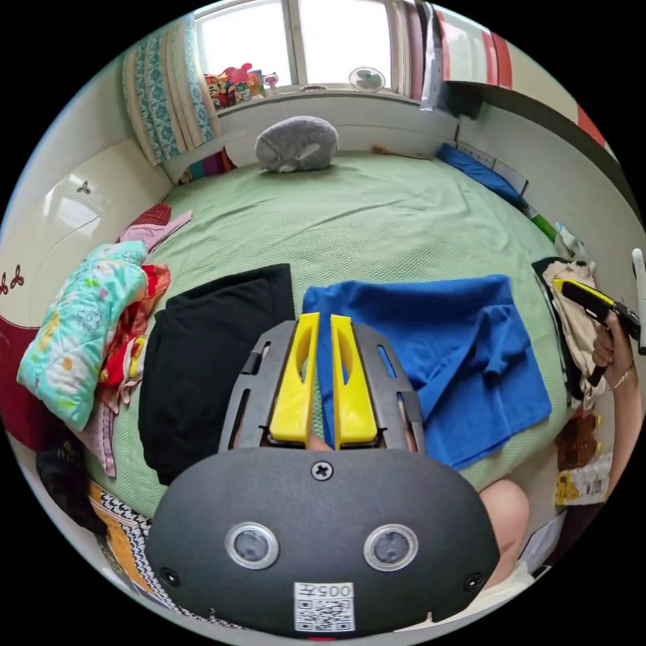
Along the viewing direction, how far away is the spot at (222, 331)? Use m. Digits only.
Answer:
0.33
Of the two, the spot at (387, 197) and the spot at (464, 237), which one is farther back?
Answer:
spot at (387, 197)
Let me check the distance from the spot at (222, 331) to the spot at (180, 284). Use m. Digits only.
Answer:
0.33
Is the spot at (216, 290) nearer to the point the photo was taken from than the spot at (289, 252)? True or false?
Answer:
True
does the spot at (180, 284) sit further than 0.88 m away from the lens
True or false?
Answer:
False
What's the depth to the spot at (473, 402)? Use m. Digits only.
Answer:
0.28
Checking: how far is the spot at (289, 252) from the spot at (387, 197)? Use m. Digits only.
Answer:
0.52
